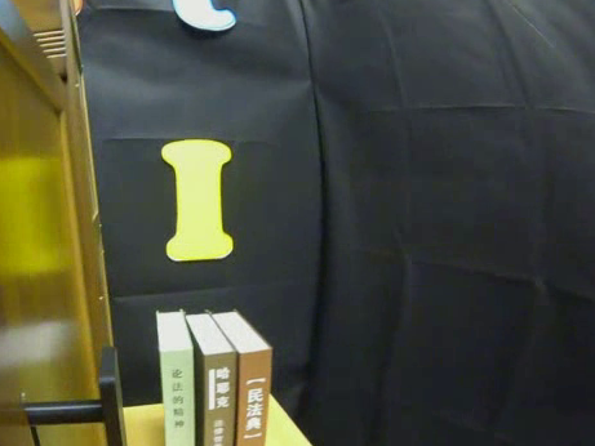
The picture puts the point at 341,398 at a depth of 76.1 cm.
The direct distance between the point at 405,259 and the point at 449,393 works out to 25.1 cm.
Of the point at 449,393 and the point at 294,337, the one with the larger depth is the point at 294,337.
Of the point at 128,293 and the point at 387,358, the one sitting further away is the point at 387,358.
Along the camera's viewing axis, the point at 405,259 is 68.4 cm out.
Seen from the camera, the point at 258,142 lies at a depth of 72.6 cm.
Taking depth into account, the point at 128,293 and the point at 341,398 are 48.1 cm apart.
